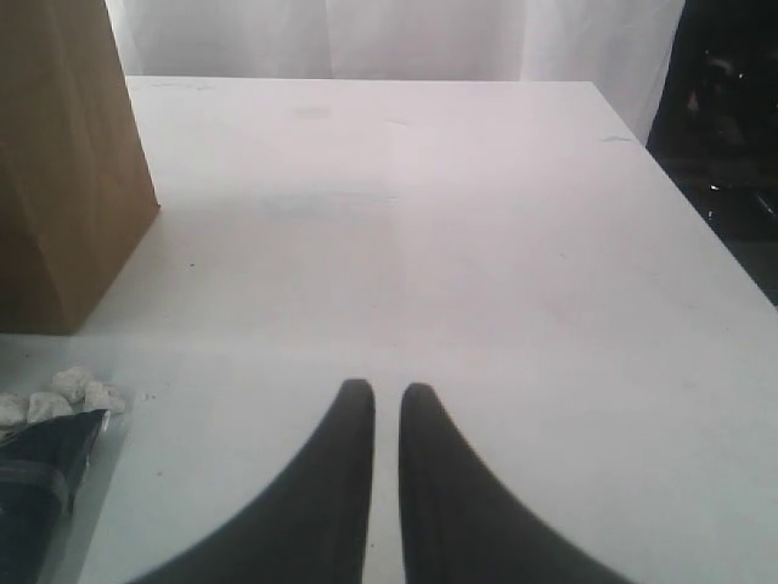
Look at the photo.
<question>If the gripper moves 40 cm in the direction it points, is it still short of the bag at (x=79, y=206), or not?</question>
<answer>No</answer>
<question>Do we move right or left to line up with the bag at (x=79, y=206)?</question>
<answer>Left</answer>
